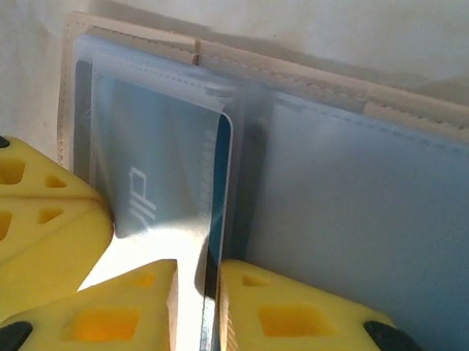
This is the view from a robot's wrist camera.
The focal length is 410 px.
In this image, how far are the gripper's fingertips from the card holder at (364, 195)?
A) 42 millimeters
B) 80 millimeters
A) 42 millimeters

